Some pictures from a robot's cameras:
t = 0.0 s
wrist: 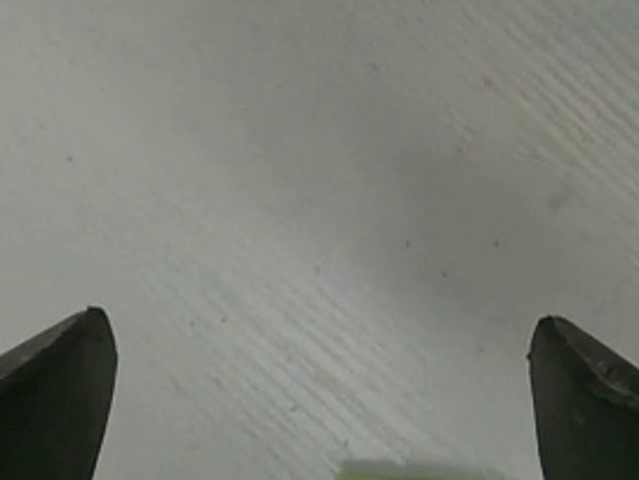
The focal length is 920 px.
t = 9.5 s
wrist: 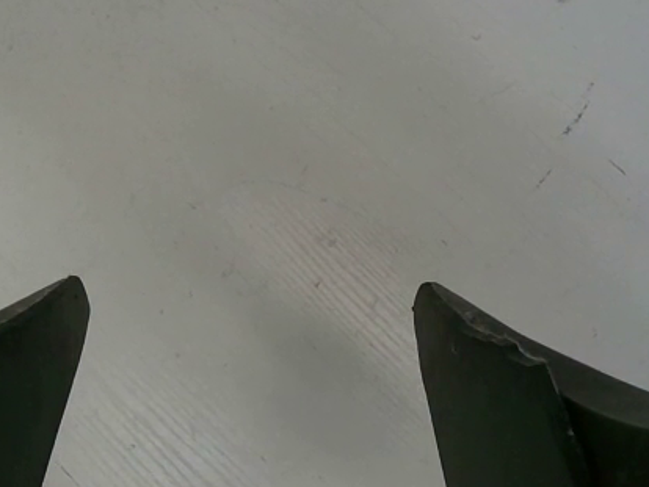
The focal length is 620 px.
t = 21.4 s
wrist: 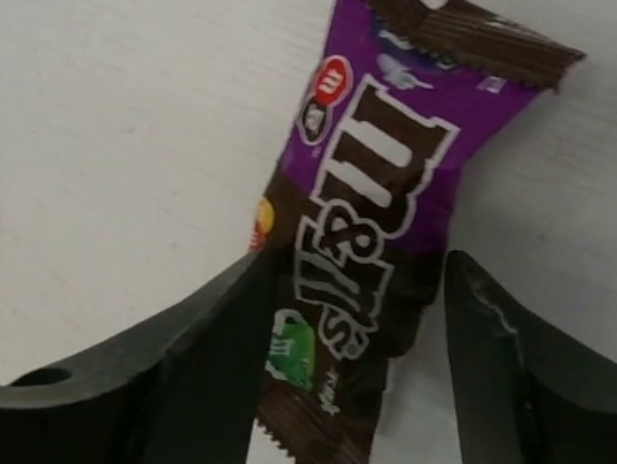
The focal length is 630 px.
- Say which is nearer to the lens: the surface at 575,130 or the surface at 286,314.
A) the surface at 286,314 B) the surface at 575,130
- B)
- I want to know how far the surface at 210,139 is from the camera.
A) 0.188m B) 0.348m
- A)
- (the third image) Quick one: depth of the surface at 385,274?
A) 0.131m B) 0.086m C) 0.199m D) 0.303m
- A)
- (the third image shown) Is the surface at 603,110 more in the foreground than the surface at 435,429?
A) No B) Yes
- B)
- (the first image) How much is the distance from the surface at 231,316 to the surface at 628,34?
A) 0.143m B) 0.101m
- A)
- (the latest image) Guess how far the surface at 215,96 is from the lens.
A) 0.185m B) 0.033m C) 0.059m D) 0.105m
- A)
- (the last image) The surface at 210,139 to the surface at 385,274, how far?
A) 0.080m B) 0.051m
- A)
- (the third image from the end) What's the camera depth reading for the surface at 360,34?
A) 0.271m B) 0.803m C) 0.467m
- A)
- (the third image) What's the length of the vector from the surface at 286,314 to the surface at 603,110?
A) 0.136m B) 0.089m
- B)
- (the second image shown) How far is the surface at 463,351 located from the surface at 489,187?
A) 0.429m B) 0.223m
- B)
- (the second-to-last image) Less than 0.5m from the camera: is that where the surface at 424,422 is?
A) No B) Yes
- B)
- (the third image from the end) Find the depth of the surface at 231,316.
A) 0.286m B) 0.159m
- A)
